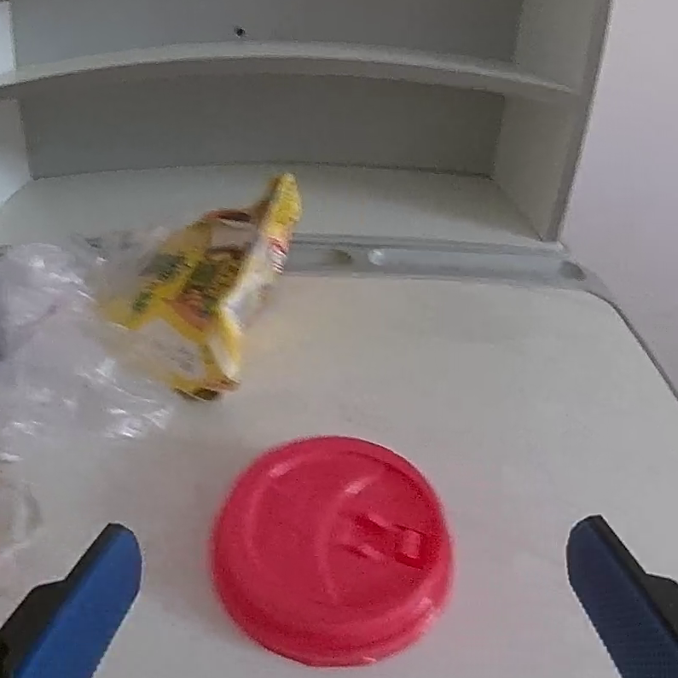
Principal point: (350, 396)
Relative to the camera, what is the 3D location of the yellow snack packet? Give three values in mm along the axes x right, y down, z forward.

[-82, -53, 273]

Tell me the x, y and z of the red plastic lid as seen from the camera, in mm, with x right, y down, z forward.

[-7, 52, 166]

